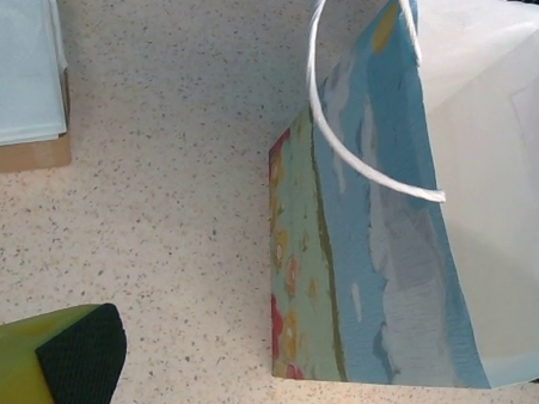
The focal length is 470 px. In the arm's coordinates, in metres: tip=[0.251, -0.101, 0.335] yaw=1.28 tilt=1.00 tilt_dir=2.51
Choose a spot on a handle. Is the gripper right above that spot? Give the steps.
Handle: pixel (373, 175)
Going straight down, the gripper lands at: (154, 363)
Gap right in the image: about 0.038 m
Gap up in the image: about 0.062 m
Image right, in the arm's axes = (cos(yaw), sin(yaw)) = (cos(1.28), sin(1.28)) = (0.287, 0.958)
Image up, in the arm's axes = (-sin(yaw), cos(yaw)) = (-0.958, 0.287)
Move = gap right * image right + gap up * image up = 0.038 * (0.287, 0.958) + 0.062 * (-0.958, 0.287) = (-0.048, 0.054) m
New position = tip + move = (0.251, -0.101) + (-0.048, 0.054) = (0.203, -0.047) m
Length of the move = sqrt((-0.048)^2 + 0.054^2) = 0.072 m
Lined up (within 0.02 m)? 0.072 >= 0.02, so no
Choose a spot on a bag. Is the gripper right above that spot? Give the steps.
Bag: pixel (400, 286)
Going straight down, the gripper lands at: (154, 363)
Gap right in the image: about 0.082 m
Gap up in the image: about 0.033 m
Image right, in the arm's axes = (cos(yaw), sin(yaw)) = (cos(1.28), sin(1.28)) = (0.287, 0.958)
Image up, in the arm's axes = (-sin(yaw), cos(yaw)) = (-0.958, 0.287)
Move = gap right * image right + gap up * image up = 0.082 * (0.287, 0.958) + 0.033 * (-0.958, 0.287) = (-0.008, 0.088) m
New position = tip + move = (0.251, -0.101) + (-0.008, 0.088) = (0.243, -0.013) m
Length of the move = sqrt((-0.008)^2 + 0.088^2) = 0.088 m
Lined up (within 0.02 m)? 0.088 >= 0.02, so no
